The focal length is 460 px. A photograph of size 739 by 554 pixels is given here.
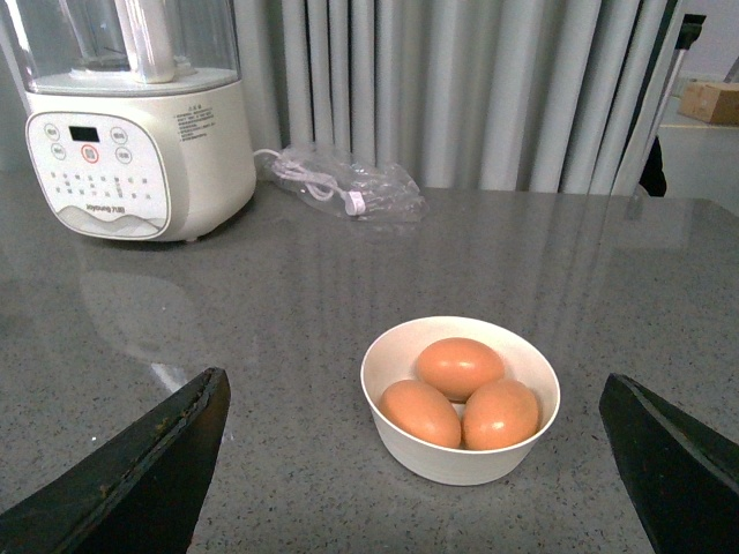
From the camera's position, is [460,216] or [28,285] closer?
[28,285]

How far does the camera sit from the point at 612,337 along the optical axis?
38.6 cm

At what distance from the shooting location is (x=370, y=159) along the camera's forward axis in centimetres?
70.2

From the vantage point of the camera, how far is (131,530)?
67 millimetres

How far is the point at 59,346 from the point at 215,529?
232mm

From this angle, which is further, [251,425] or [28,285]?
[28,285]

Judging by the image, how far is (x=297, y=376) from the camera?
34.3 centimetres

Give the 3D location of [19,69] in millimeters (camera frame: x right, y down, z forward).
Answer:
(-370, -225, 480)

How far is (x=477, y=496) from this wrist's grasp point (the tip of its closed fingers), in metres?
0.192

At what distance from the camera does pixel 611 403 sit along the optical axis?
0.322 feet

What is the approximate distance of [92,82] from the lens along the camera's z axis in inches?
17.90

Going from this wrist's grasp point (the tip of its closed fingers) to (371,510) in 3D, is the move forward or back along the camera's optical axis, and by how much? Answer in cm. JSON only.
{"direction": "forward", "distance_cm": 15.0}

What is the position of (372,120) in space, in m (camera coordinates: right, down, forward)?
(0.002, -0.237, 0.669)

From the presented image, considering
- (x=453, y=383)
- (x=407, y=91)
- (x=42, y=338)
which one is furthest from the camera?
(x=407, y=91)

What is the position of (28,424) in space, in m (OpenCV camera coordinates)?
(-0.227, 0.094, 0.302)

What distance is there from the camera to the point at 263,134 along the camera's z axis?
69.2 centimetres

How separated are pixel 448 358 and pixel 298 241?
30.0cm

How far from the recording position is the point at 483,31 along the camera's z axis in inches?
24.56

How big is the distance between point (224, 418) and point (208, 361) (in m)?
0.277

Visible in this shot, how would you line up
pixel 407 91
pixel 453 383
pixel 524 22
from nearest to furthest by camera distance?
1. pixel 453 383
2. pixel 524 22
3. pixel 407 91

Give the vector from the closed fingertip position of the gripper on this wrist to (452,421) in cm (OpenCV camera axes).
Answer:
(3.8, 5.7, 16.1)

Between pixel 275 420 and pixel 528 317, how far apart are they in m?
0.238

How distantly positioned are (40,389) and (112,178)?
228 millimetres

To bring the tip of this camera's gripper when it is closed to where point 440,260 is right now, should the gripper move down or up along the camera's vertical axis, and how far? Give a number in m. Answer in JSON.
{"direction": "up", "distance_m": 0.048}

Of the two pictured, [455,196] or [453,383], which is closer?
[453,383]

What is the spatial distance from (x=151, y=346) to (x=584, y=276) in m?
0.421

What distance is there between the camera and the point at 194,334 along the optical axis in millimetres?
389
